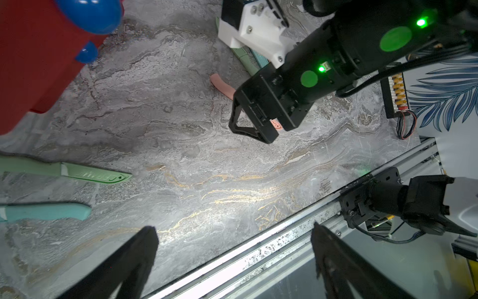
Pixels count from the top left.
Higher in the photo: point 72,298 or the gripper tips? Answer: The gripper tips
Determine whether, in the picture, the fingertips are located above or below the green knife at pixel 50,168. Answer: Below
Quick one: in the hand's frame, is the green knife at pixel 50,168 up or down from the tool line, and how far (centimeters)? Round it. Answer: down 4
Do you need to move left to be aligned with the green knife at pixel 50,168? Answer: Yes
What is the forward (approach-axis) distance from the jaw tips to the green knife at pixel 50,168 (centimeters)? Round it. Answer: 12
